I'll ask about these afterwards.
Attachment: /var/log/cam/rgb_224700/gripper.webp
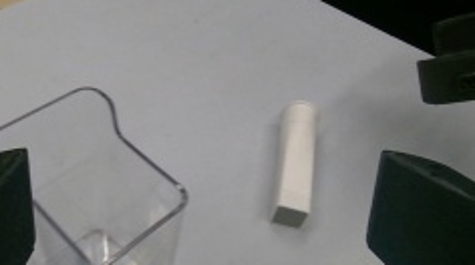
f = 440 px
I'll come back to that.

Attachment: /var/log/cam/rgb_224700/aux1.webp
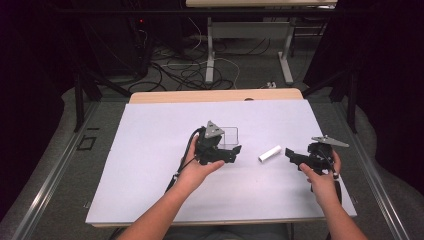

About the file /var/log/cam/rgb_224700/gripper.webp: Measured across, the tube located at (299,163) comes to 21 mm.
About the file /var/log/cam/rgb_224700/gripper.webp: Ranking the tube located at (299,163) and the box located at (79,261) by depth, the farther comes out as the tube.
